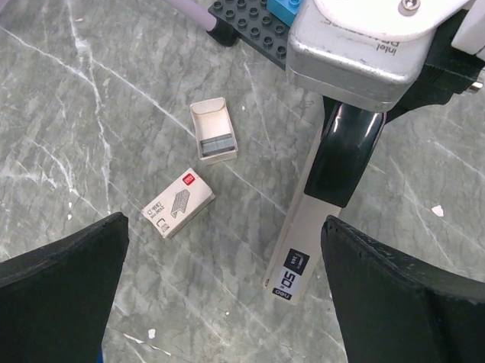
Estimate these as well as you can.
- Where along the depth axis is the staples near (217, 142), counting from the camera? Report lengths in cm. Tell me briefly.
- Measured from the camera, the staples near (217, 142) is 28.7 centimetres away.
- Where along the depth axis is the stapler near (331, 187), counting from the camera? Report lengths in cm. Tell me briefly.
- Measured from the camera, the stapler near (331, 187) is 18.8 centimetres away.
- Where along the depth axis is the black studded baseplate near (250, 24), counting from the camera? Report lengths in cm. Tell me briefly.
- Measured from the camera, the black studded baseplate near (250, 24) is 31.0 centimetres away.
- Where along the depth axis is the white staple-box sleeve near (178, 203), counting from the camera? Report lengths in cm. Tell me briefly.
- Measured from the camera, the white staple-box sleeve near (178, 203) is 26.1 centimetres away.
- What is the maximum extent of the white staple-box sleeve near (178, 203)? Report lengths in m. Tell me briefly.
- Physically, the white staple-box sleeve near (178, 203) is about 0.052 metres in length.
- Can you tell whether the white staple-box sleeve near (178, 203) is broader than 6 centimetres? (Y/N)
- N
